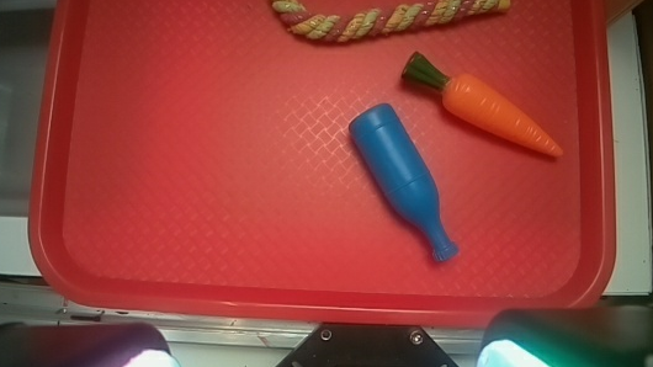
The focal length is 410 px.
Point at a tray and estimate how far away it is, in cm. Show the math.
Position in the image: (311, 292)
Endpoints: (44, 103), (611, 128)
Apparent size = √((611 - 44)² + (128 - 103)²) = 568 px
Real size ≈ 41.4 cm
Distance from the camera = focal length · real size / apparent size = 410 · 41.4 / 568 = 29.9 cm
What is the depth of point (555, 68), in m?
0.298
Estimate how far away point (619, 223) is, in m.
0.291
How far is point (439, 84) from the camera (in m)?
0.286
